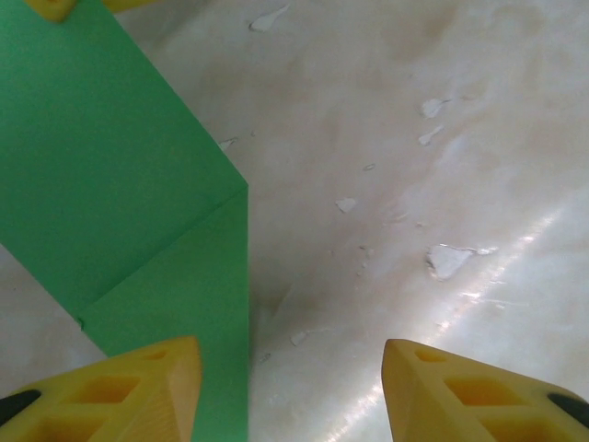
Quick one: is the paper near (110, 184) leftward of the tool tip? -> Yes
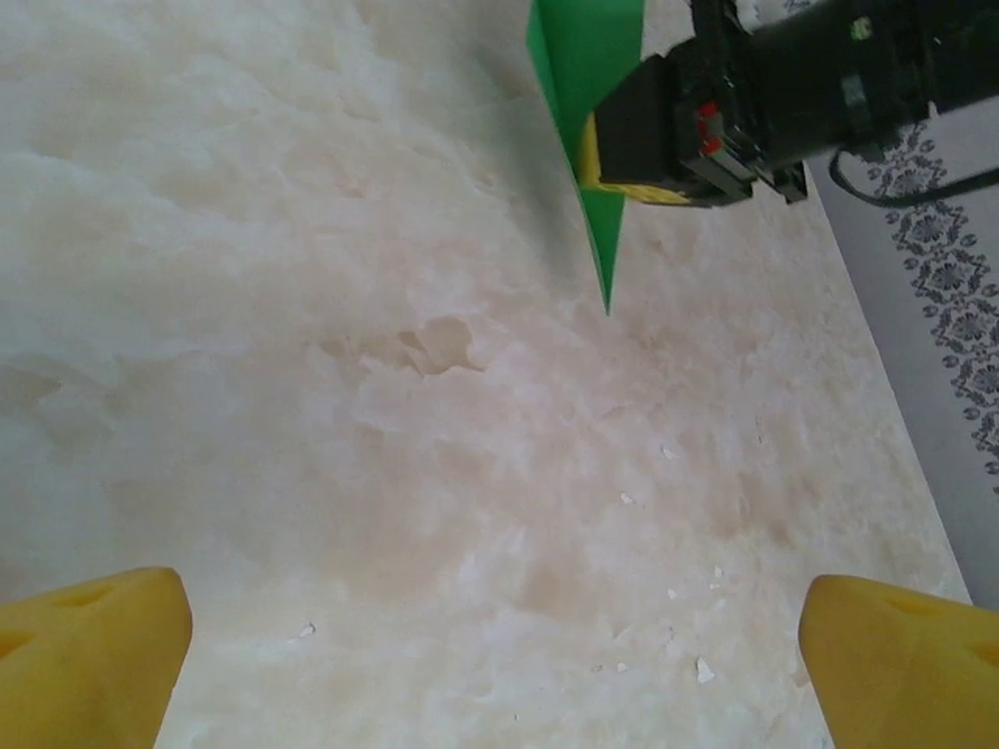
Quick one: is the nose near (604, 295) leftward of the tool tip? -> No
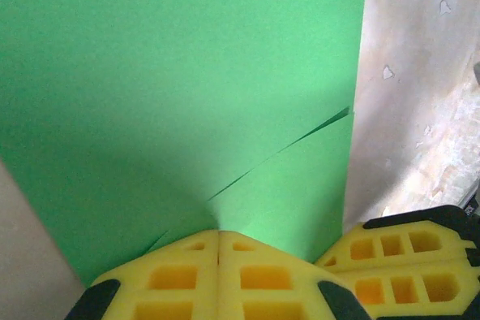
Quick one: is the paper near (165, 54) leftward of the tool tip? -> Yes
